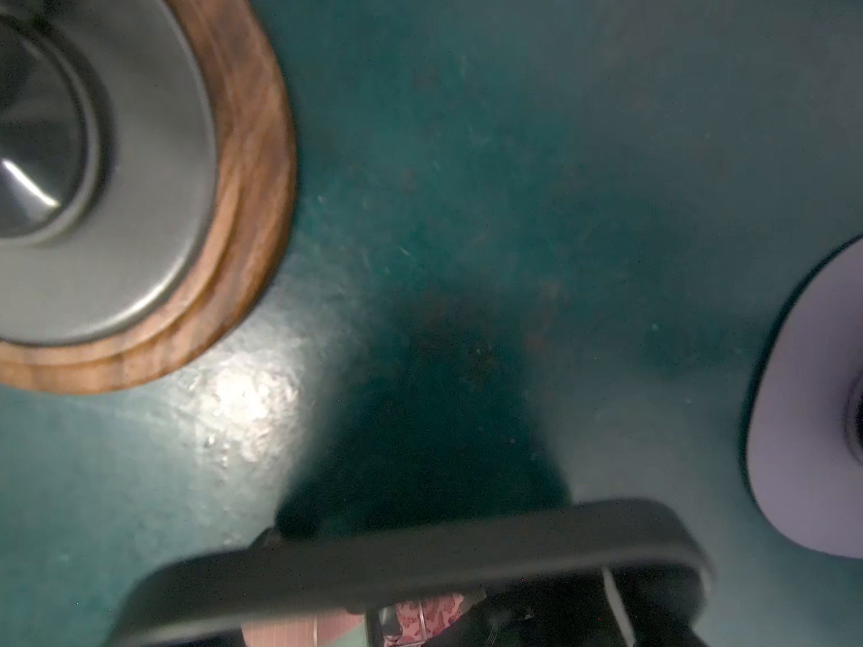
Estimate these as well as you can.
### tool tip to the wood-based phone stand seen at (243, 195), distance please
approx. 8.5 cm

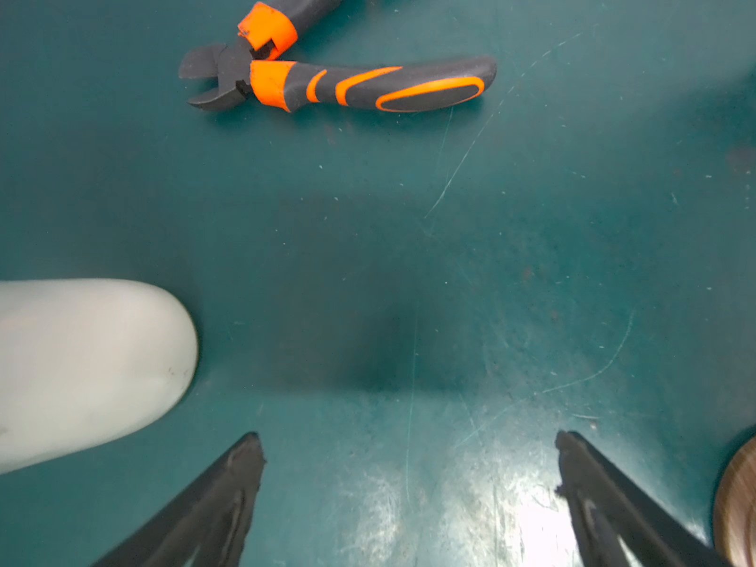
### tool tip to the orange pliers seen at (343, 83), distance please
approx. 15.0 cm

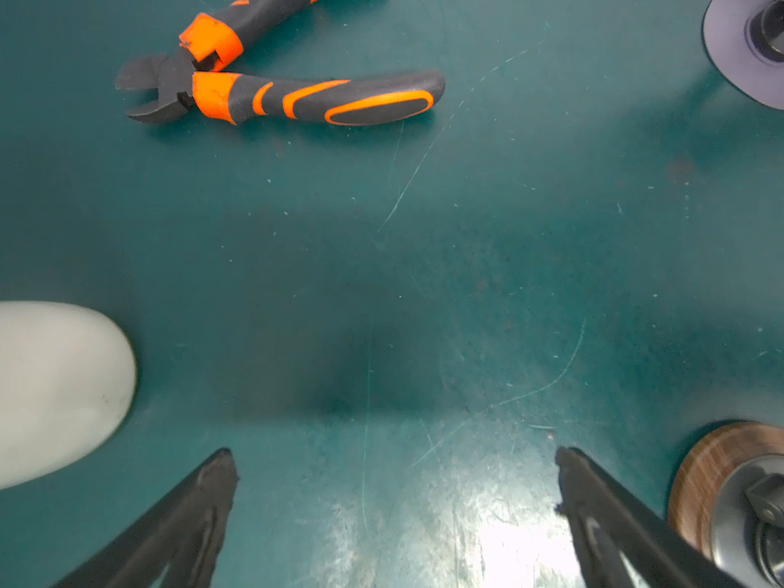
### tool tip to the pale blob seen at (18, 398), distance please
approx. 11.9 cm

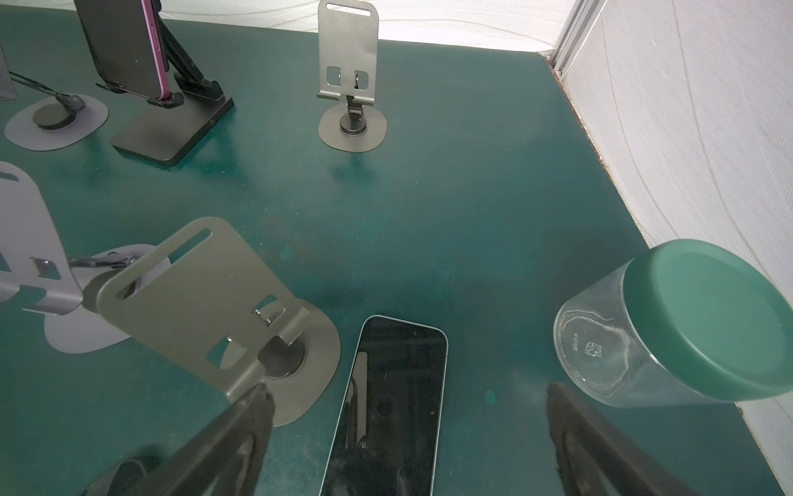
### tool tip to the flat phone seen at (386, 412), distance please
approx. 13.0 cm

